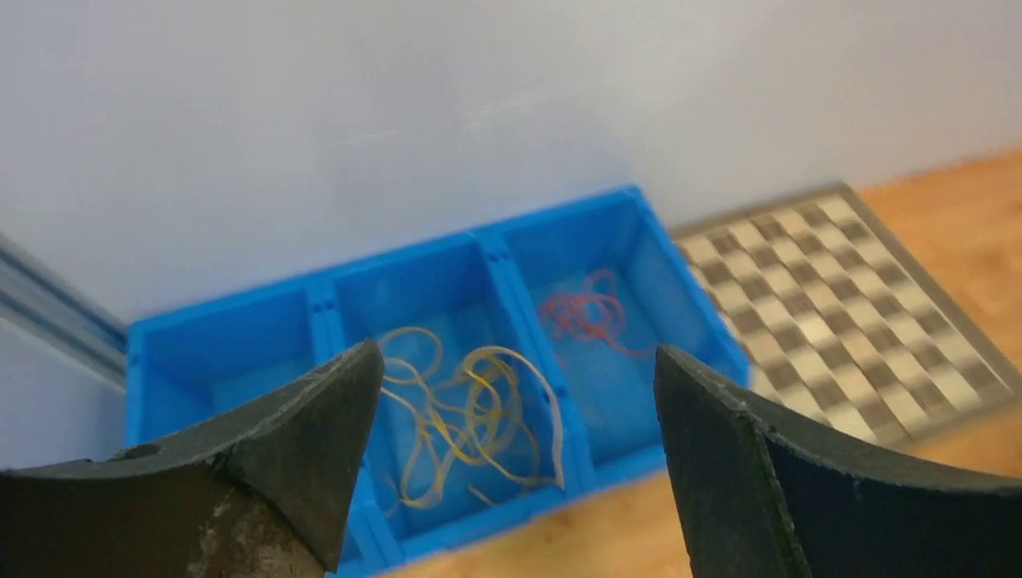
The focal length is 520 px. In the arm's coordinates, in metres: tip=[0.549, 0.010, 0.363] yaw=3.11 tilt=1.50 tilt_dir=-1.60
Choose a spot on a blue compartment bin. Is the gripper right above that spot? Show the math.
Blue compartment bin: at (591, 246)
Where the gripper would land: (530, 552)
Offset right in the image ≈ 0.066 m
Offset up in the image ≈ 0.275 m
Image right, in the arm's axes = (cos(yaw), sin(yaw)) = (cos(3.11), sin(3.11)) = (-1.000, 0.032)
Image up, in the arm's axes = (-sin(yaw), cos(yaw)) = (-0.032, -1.000)
Move = offset right × image right + offset up × image up = 0.066 × (-1.000, 0.032) + 0.275 × (-0.032, -1.000) = (-0.075, -0.273) m
New position = tip + move = (0.549, 0.010) + (-0.075, -0.273) = (0.474, -0.263) m
Length of the move = √((-0.075)² + (-0.273)²) = 0.283 m
Lined up (within 0.02 m)? 0.283 ≥ 0.02, so no
